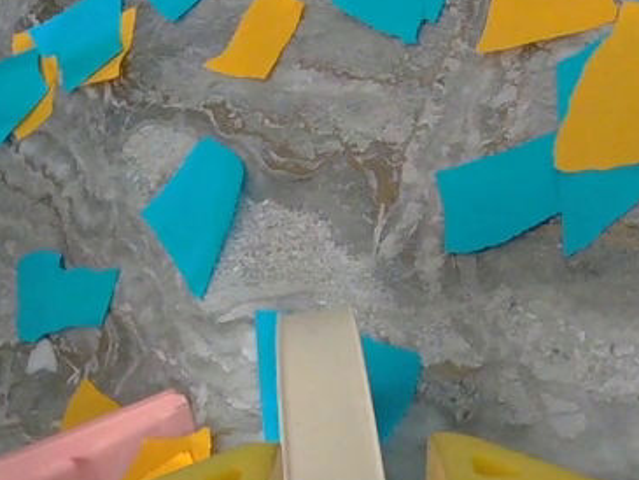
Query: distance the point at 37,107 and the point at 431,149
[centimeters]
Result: 26.0
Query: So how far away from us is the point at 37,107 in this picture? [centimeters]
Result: 41.8
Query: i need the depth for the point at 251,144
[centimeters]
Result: 33.0
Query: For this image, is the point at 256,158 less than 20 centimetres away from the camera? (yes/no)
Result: No.
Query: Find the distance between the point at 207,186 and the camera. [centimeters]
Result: 33.3
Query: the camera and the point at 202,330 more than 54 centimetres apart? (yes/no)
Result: No.
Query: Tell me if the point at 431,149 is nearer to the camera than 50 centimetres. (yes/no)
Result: Yes.
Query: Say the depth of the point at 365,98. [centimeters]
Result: 30.6
